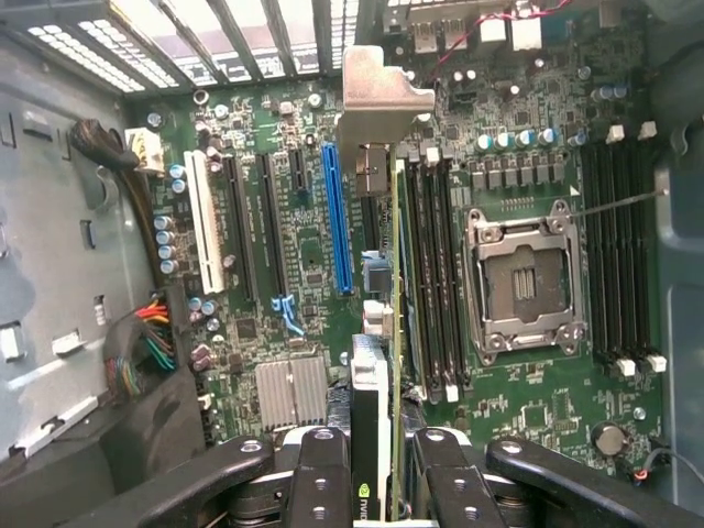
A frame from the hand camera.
**Question:** How far away from the viewer does pixel [414, 226] sit?
**Answer:** 27.3 cm.

**Question:** what depth is pixel [524, 140] at
**Answer:** 26.6 cm.

**Question:** What depth does the camera see pixel [375, 208] at?
**Answer:** 27.2 cm.

**Question:** Who's farther from the camera here, pixel [55, 381] or pixel [168, 287]?
**Answer:** Pixel [168, 287].

**Question:** the camera and pixel [100, 182] more than 42 cm apart?
**Answer:** No.

**Question:** Is pixel [452, 403] more than 13 cm from where the picture was taken?
**Answer:** Yes.

